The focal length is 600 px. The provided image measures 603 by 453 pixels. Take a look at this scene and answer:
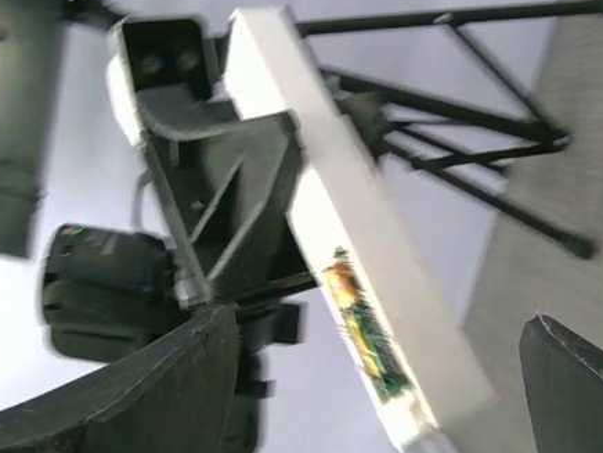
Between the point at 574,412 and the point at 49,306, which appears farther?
the point at 49,306

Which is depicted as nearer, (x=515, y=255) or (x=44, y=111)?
(x=44, y=111)

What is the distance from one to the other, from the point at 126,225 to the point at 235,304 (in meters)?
0.502

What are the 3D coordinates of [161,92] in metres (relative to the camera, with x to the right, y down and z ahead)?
(-0.059, -0.057, 0.272)

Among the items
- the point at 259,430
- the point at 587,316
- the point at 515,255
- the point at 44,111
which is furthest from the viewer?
the point at 515,255

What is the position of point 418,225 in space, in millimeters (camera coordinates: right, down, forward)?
(145, -2, 729)

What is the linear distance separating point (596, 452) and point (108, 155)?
66.5 centimetres

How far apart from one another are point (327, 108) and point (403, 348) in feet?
0.269

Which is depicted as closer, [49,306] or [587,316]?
[49,306]

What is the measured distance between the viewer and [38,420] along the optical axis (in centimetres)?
8.3

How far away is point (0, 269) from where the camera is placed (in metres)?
0.707

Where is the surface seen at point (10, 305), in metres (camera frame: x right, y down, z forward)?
(-0.320, 0.089, 0.715)

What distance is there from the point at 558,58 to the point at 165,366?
59.0 centimetres

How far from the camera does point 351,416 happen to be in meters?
0.777

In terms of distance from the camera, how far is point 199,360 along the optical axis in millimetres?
124

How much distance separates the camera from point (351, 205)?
0.579ft

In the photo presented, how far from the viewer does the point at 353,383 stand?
767 millimetres

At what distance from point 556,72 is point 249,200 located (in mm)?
486

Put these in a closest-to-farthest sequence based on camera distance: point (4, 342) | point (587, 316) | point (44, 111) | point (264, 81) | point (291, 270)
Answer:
point (264, 81) → point (291, 270) → point (587, 316) → point (44, 111) → point (4, 342)

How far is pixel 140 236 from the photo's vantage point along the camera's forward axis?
332 millimetres

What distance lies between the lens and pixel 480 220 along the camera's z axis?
689mm

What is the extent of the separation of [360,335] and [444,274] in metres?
0.593

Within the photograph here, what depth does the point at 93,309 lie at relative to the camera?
0.317 m
